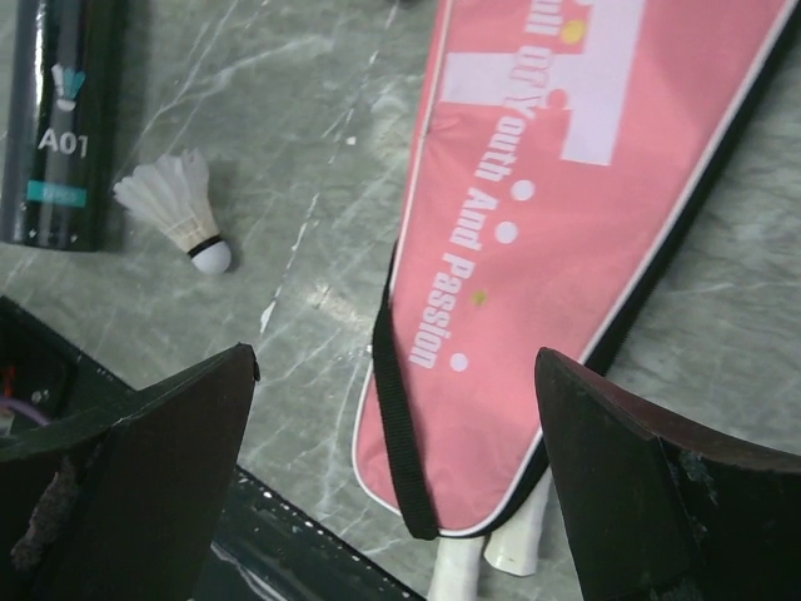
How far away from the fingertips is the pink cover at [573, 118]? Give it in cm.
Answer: approx. 18.2 cm
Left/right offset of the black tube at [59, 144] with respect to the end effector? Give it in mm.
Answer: left by 254 mm
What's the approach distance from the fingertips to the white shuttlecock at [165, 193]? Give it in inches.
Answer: approx. 7.2 in
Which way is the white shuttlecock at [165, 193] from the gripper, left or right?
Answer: left
